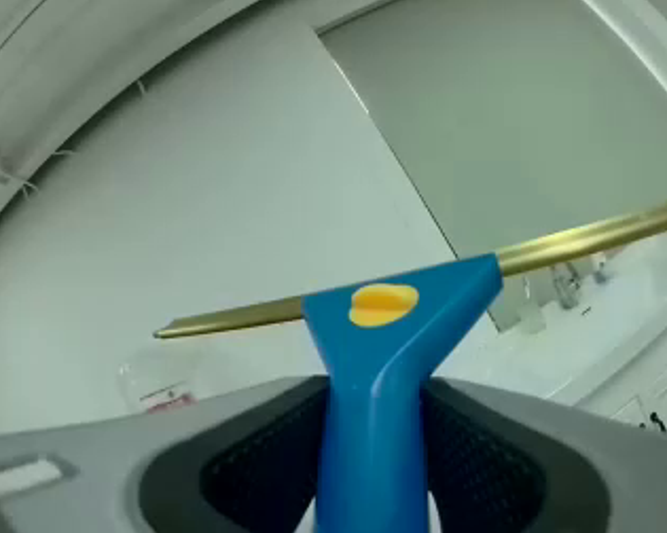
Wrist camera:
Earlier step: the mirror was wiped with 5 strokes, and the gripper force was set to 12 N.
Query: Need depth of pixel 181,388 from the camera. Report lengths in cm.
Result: 116.7 centimeters
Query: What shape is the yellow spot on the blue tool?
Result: A rounded oval.
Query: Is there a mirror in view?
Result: Yes, there is a mirror on the wall.
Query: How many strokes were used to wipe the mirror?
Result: The mirror was wiped with 5 strokes.
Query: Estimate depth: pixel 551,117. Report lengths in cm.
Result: 109.5 centimeters
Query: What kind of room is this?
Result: It looks like a bathroom with a sink.
